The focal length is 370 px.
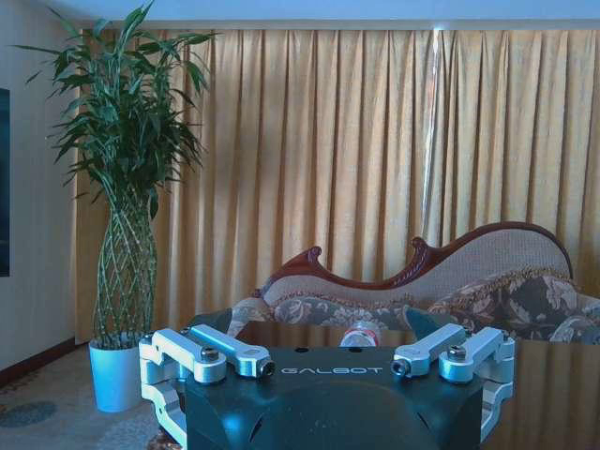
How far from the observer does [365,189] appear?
8.336ft

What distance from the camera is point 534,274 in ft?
5.595

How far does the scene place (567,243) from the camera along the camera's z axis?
2.444 meters

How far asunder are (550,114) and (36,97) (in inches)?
131.18

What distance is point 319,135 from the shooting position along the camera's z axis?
255.9 centimetres

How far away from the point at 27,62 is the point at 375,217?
2.377 metres

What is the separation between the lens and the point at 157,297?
263.9 centimetres

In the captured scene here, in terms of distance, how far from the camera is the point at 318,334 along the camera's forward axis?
839 millimetres

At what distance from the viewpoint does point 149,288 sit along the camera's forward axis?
201.0 centimetres

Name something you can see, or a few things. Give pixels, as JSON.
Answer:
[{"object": "bottle", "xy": [359, 333]}]

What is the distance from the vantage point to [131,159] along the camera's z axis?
1.880 metres

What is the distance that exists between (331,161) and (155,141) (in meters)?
1.163

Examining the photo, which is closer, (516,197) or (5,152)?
(5,152)

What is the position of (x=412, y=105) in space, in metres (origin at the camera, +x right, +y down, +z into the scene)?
(0.747, -0.839, 2.485)

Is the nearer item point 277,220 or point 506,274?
point 506,274

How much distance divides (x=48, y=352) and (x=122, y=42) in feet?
6.753

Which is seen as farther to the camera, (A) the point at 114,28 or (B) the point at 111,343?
(A) the point at 114,28

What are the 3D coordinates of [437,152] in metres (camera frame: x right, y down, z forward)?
(0.918, -0.523, 2.487)
